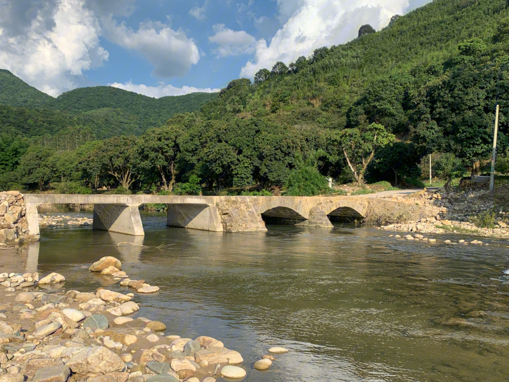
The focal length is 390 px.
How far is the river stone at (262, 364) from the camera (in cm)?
763.3
